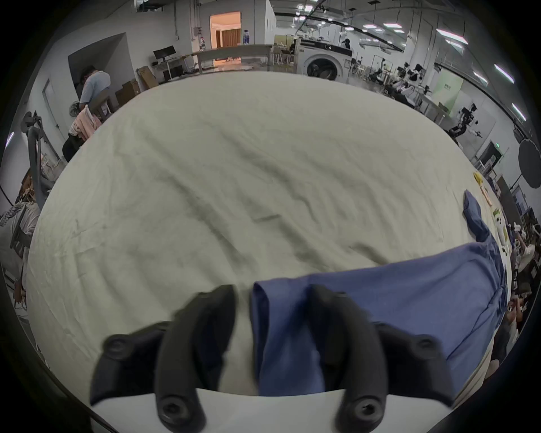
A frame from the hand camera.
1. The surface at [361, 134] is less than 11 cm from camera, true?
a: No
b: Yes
a
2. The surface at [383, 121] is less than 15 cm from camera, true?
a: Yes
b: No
b
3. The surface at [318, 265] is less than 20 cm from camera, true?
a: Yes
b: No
a
